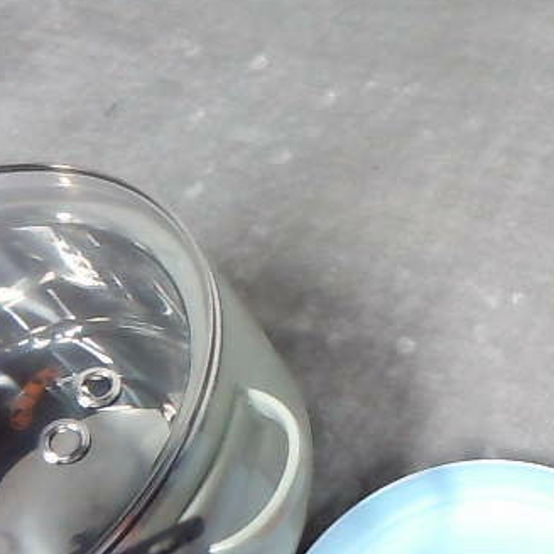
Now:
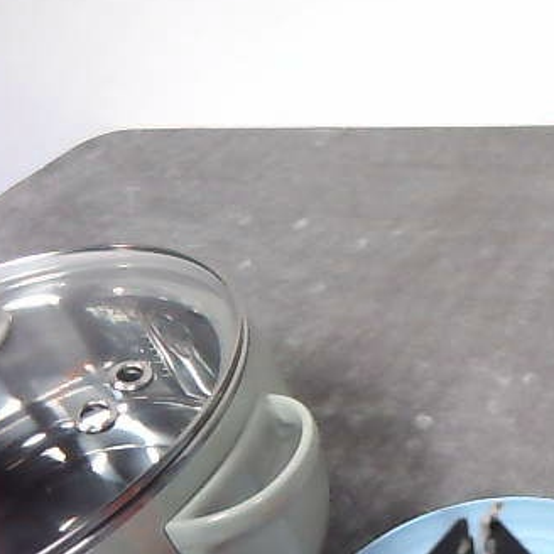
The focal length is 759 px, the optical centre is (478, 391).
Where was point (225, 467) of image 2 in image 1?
[209, 481]
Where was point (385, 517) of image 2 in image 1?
[370, 461]
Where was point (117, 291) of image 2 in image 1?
[61, 221]
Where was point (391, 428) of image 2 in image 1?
[371, 351]
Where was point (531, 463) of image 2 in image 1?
[518, 404]
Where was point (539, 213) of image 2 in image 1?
[534, 72]
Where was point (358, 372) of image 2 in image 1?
[334, 277]
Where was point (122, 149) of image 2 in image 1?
out of view
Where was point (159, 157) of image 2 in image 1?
out of view
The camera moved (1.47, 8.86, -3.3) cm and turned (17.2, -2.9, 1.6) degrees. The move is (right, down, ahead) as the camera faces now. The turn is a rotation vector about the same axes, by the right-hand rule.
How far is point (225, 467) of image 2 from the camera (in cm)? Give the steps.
Match in image 1: (209, 481)
Lens distortion: small
Corrected for the turn = (209, 481) rotated by (-17.2, 2.9, -1.6) degrees = (237, 732)
Disparity in y = 732 - 467 = 265 px
Pixels from centre = 732 - 391 = 341 px
Depth = (focal length * move down - pixels from centre * move ahead) / disparity = (759 * 8.86 - 341 * (-3.3)) / 265 = (6724.74 - (-1125.3)) / 265 = 7850.04 / 265 = 29.6 cm
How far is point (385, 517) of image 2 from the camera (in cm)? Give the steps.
Match in image 1: (370, 461)
Lens distortion: small
Corrected for the turn = (370, 461) rotated by (-17.2, 2.9, -1.6) degrees = (408, 706)
Disparity in y = 706 - 517 = 189 px
Pixels from centre = 706 - 391 = 315 px
Depth = (focal length * move down - pixels from centre * move ahead) / disparity = (759 * 8.86 - 315 * (-3.3)) / 189 = (6724.74 - (-1039.5)) / 189 = 7764.24 / 189 = 41.1 cm
